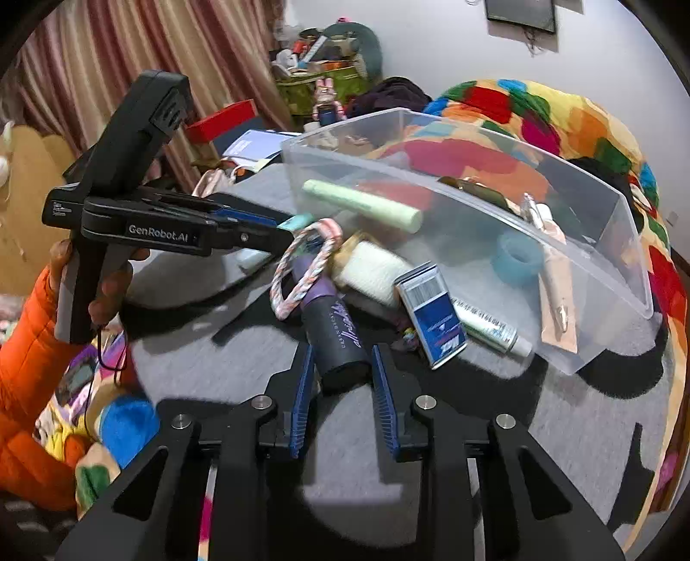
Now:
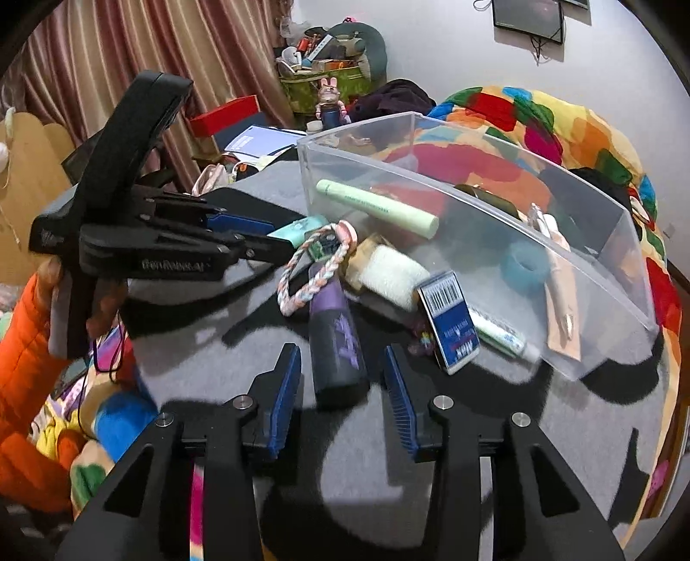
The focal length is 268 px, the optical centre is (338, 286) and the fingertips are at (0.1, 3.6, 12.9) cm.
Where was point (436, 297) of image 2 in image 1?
[417, 292]
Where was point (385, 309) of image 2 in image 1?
[369, 305]
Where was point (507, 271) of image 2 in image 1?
[498, 264]
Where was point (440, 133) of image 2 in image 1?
[434, 128]
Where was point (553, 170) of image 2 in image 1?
[551, 161]
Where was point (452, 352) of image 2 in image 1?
[436, 348]
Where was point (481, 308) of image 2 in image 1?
[469, 302]
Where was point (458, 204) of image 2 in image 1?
[441, 197]
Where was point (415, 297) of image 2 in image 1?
[396, 292]
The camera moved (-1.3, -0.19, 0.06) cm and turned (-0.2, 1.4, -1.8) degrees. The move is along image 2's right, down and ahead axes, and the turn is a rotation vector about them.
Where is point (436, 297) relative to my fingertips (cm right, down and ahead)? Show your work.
In image 1: (417, 292)
Lens distortion: too large to triangulate
Estimated depth ≈ 13.1 cm
Right of the camera ≈ 5.0 cm
Down from the camera ≈ 0.6 cm
From the fingertips = (right, down, depth) - fingertips = (5.0, 0.6, 13.1) - (0.1, 3.6, 12.9) = (4.9, -3.0, 0.2) cm
If I closed now, would that point be between the fingertips? no
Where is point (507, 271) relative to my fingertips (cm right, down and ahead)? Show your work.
In image 1: (498, 264)
Lens distortion: too large to triangulate
Estimated depth ≈ 11.9 cm
Right of the camera ≈ 8.8 cm
Down from the camera ≈ -0.8 cm
From the fingertips = (right, down, depth) - fingertips = (8.8, -0.8, 11.9) - (0.1, 3.6, 12.9) = (8.7, -4.4, -1.0) cm
If I closed now, would that point be between the fingertips? no
